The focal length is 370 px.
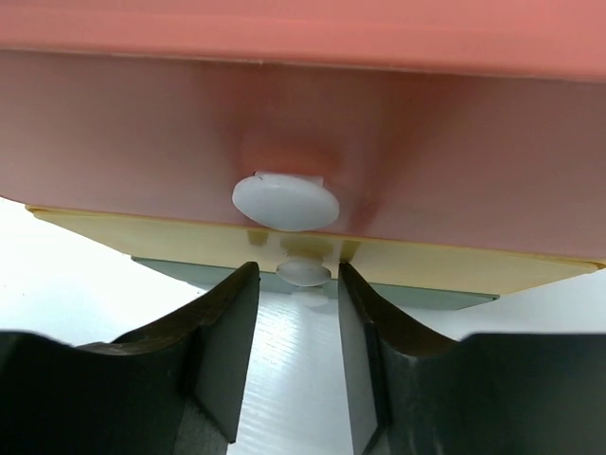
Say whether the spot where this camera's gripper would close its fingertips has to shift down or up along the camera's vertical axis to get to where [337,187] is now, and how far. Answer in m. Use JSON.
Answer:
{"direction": "up", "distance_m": 0.028}

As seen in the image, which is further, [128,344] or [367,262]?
[367,262]

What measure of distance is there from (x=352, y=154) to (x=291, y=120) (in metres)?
0.015

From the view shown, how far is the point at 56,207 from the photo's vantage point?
11.8 cm

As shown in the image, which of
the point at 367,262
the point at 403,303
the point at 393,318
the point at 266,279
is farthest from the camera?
the point at 403,303

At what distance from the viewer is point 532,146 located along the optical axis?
6.3 cm

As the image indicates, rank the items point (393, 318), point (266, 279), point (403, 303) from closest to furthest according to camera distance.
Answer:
point (393, 318), point (266, 279), point (403, 303)

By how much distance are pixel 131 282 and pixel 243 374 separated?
176mm

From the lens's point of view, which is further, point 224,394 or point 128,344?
point 224,394

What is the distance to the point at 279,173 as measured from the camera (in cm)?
8.2

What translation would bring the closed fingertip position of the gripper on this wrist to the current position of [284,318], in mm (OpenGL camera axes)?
(-12, -44, -99)

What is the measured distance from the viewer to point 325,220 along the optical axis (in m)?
0.086

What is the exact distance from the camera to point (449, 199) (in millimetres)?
85

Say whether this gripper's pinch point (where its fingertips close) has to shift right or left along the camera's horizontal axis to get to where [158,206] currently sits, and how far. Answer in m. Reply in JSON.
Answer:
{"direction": "left", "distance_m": 0.039}

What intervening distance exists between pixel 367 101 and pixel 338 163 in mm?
19

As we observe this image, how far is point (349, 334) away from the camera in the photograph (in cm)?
9.7

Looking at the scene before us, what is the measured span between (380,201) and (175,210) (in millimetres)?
60

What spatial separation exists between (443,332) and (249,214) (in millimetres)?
198

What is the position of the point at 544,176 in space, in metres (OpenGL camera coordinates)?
(0.045, 0.009, -0.072)

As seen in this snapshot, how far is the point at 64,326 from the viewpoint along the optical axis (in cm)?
25.2

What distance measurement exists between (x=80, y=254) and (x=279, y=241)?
0.699ft

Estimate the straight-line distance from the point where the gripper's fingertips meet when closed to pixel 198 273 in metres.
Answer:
0.072

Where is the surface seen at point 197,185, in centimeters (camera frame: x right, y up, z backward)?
(-2.8, 1.0, -9.2)

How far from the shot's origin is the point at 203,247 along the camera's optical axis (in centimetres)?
14.6

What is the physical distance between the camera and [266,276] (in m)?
0.197

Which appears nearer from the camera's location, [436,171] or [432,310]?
[436,171]

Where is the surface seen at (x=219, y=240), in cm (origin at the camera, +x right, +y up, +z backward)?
(-3.3, -0.6, -13.3)
